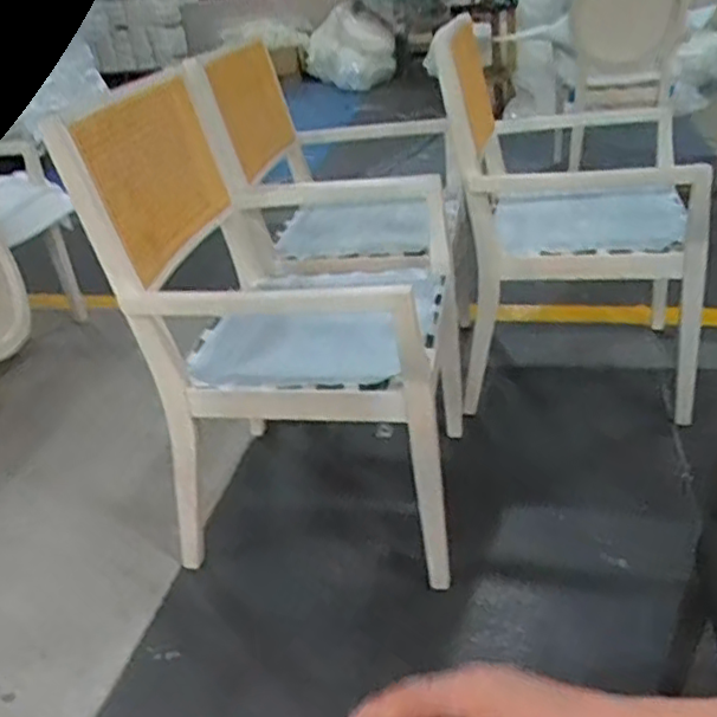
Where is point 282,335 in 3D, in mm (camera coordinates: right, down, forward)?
(-128, -39, 1241)

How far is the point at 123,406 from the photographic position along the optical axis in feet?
6.739

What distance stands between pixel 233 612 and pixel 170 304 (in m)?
0.599

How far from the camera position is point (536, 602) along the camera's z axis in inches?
52.38

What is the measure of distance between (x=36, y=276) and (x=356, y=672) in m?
1.755

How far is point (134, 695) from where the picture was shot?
3.982ft

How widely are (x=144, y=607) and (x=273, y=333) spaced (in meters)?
0.603

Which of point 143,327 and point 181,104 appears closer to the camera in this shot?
point 143,327

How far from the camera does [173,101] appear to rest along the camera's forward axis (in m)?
1.403

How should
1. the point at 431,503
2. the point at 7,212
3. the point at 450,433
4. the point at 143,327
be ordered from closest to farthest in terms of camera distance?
the point at 143,327, the point at 431,503, the point at 450,433, the point at 7,212

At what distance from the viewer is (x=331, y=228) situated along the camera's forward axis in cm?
208.1

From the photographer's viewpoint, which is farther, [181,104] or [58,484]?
[58,484]

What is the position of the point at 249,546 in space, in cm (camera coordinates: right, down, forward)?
(-22.4, 38.4, 151.0)

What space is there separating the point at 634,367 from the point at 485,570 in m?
0.807

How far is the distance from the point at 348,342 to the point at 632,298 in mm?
1329

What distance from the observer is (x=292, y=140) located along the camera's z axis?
2.010 m

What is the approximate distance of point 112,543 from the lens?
1.514m

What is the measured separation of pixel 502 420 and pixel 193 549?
78.9cm

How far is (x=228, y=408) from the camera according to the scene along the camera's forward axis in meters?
1.246

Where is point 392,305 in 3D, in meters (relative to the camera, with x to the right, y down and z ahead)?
(0.049, -0.077, 1.083)

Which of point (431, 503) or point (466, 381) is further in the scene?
point (466, 381)

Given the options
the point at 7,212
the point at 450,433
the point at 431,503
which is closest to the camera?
the point at 431,503

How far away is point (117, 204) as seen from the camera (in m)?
1.198
